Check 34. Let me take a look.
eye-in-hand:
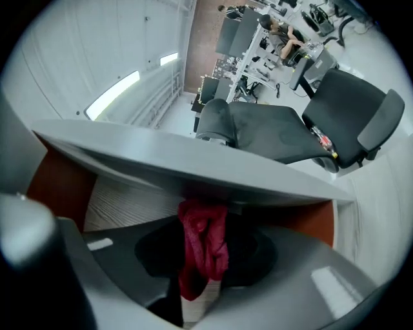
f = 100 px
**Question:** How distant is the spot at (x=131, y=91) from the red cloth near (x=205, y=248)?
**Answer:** around 297.1 centimetres

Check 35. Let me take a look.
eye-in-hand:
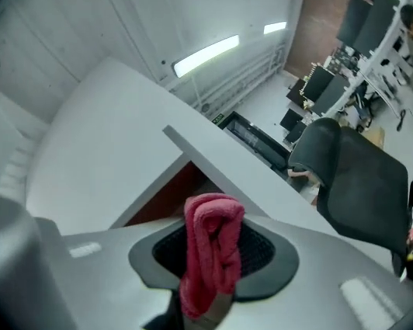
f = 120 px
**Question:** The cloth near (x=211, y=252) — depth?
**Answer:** around 8.2 centimetres

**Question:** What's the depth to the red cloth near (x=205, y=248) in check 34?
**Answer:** around 7.7 centimetres

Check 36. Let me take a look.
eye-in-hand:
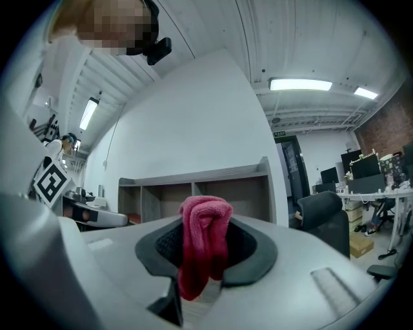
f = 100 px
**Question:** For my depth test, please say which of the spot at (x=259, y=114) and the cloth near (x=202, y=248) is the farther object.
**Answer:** the spot at (x=259, y=114)

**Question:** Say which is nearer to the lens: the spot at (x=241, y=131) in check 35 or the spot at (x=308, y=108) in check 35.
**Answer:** the spot at (x=308, y=108) in check 35

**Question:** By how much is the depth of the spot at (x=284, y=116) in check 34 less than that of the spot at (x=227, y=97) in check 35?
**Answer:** 257.0 centimetres

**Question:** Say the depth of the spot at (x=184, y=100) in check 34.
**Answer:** around 412.2 centimetres

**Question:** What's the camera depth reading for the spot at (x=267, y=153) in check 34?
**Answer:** around 31.7 centimetres

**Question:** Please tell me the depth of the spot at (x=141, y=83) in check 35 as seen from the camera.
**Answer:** around 37.9 centimetres

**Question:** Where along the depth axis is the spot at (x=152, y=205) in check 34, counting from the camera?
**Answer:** around 12.7 centimetres

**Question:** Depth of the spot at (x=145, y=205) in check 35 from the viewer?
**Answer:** around 11.7 centimetres

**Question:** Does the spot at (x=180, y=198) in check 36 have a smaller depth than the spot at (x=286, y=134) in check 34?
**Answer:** no

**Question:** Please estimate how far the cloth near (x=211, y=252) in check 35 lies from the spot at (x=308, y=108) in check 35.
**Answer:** around 285.8 centimetres

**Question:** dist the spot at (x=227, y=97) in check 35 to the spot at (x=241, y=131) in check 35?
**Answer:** around 123.4 centimetres

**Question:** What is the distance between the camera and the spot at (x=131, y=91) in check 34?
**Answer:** around 162.0 centimetres

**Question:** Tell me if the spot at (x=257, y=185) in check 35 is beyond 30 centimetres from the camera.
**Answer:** no

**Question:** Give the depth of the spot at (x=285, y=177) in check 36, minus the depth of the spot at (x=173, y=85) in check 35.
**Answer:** 136.2 centimetres

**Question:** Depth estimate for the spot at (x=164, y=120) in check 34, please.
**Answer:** around 360.0 centimetres

